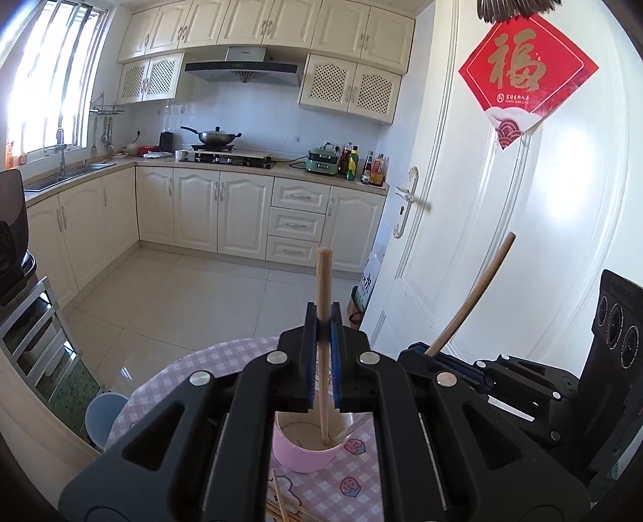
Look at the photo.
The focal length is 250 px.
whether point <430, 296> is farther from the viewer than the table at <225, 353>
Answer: yes
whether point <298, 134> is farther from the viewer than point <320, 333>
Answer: yes
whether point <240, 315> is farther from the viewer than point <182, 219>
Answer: no
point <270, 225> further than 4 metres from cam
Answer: no
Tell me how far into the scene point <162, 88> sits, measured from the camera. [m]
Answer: 1.45
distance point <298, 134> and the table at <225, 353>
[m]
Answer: 2.01
